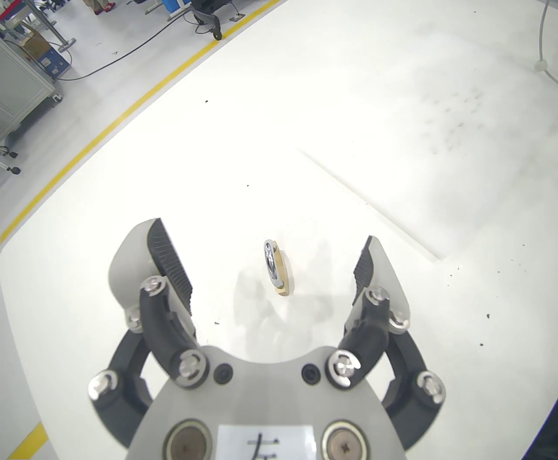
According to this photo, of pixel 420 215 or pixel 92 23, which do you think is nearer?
pixel 420 215

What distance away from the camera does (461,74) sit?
24.3 cm

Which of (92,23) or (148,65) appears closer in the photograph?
(148,65)

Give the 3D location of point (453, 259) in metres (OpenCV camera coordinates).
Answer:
(0.164, 0.026, 0.179)

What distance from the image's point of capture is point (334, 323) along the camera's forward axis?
18.1 centimetres

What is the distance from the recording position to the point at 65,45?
2.471 metres

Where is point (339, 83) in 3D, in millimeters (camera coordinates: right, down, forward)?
(93, -199, 273)

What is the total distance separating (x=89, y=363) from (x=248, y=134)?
0.320 meters

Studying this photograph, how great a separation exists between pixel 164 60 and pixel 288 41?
2062 mm

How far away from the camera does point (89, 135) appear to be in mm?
1564

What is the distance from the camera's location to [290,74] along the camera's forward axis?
0.297m

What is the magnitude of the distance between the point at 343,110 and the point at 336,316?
0.241 meters

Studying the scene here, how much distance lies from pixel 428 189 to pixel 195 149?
0.919 feet

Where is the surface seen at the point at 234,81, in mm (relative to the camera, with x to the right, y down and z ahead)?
(-56, -231, 315)

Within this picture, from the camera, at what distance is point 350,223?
0.207 m

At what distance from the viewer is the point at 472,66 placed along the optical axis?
0.801 feet

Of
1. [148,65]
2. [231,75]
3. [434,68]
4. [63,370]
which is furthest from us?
[148,65]

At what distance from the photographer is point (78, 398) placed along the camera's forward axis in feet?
0.639

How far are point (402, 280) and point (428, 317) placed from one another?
0.036 m

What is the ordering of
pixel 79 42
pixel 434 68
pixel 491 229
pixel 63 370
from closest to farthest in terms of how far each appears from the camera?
pixel 491 229
pixel 63 370
pixel 434 68
pixel 79 42

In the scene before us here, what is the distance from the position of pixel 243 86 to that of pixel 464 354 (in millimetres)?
403

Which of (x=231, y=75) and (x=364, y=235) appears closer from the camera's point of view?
(x=364, y=235)

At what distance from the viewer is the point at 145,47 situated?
190.1cm
